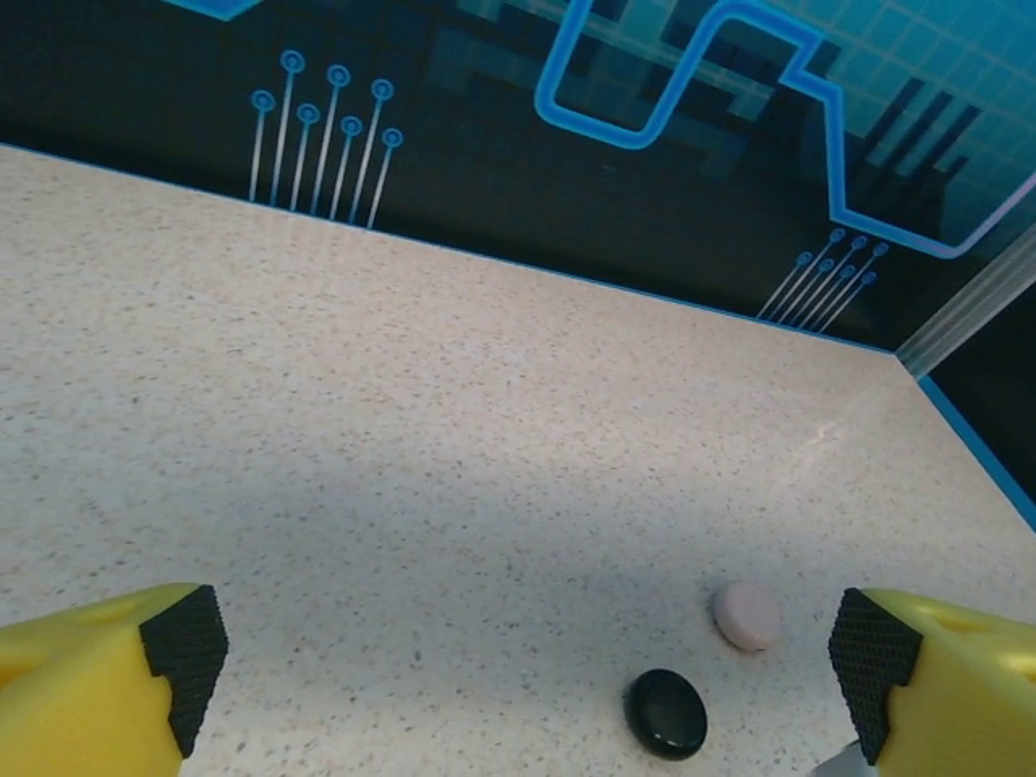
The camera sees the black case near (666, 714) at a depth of 35.9 centimetres.
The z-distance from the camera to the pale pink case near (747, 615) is 43.1 centimetres.
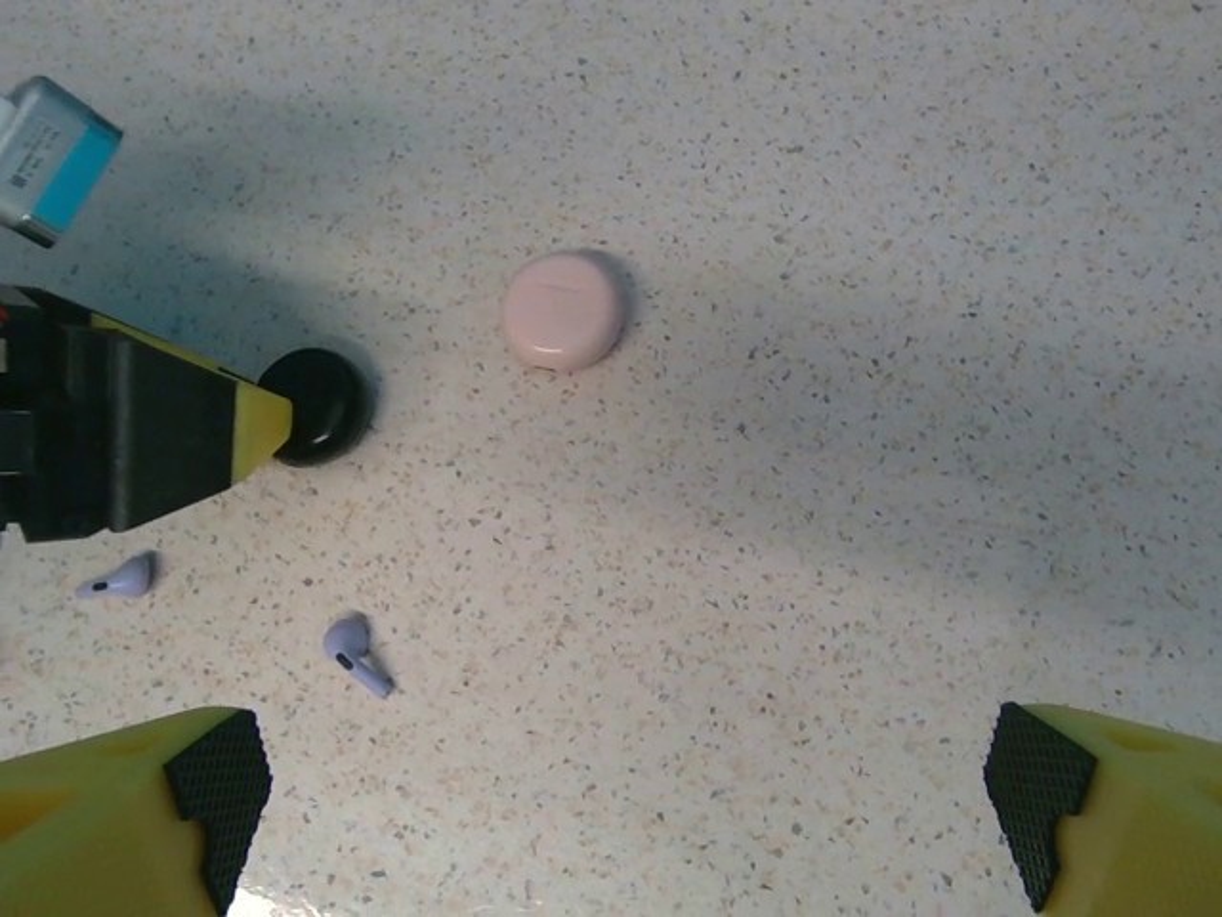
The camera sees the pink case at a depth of 29.2 centimetres.
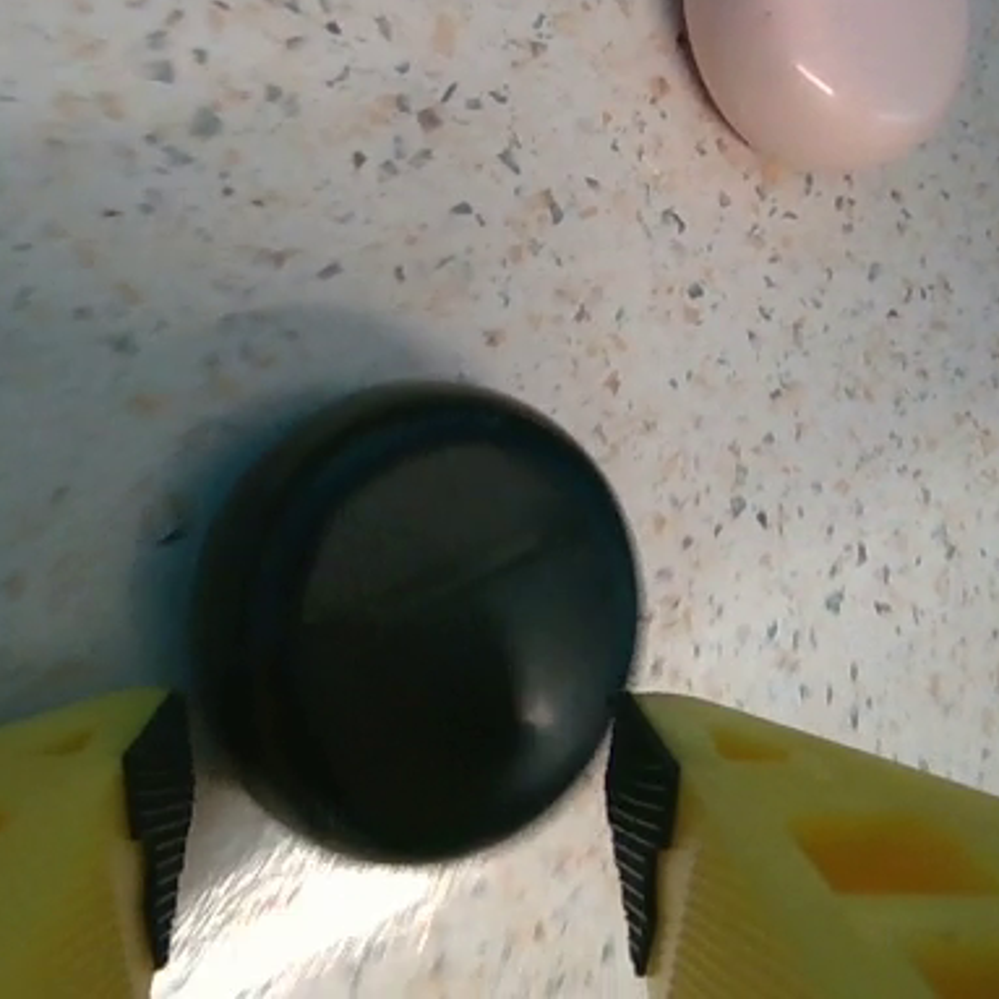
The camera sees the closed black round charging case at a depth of 9.8 centimetres.
